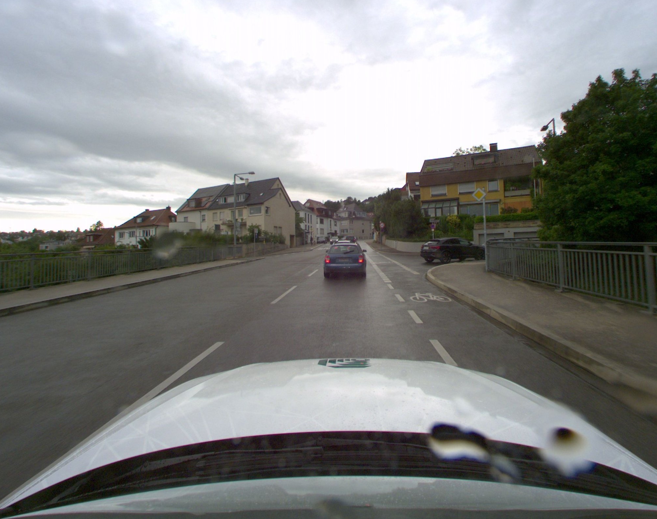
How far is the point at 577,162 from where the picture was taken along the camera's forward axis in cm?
1311

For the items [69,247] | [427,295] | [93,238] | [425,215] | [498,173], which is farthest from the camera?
[93,238]

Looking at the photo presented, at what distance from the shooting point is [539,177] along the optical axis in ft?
48.2

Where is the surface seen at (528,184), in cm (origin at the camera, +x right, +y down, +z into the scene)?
(2380, -885, 3643)

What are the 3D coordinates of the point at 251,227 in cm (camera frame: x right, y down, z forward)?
(-1056, -435, 4392)

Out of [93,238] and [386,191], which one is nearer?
[386,191]

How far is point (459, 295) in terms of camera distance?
321 inches

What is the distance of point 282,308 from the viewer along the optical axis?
7380mm

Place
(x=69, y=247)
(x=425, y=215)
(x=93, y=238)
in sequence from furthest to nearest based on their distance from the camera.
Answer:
(x=93, y=238) > (x=69, y=247) > (x=425, y=215)

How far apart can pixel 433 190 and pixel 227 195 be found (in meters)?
36.2

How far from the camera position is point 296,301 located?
8.19m

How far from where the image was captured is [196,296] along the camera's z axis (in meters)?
9.84

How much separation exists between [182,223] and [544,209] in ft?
179

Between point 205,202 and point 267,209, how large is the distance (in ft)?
39.5

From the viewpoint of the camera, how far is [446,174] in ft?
124

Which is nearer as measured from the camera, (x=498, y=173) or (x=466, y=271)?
(x=466, y=271)

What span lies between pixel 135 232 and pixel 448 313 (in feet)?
201

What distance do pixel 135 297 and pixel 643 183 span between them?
1926 centimetres

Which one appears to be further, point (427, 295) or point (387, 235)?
point (387, 235)

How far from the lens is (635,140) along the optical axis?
11.7 meters

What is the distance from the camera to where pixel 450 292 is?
8.84 metres

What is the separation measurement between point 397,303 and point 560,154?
1226 centimetres

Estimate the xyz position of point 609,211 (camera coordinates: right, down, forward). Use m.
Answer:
(11.26, -1.88, 12.26)
